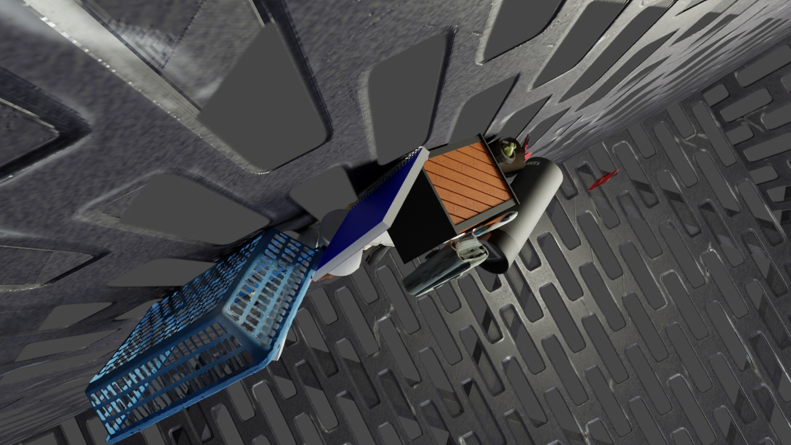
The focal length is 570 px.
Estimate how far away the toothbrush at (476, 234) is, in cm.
98.4
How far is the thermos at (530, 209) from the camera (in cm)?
107.1
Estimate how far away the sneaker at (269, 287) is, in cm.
99.8
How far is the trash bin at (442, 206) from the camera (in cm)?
96.1
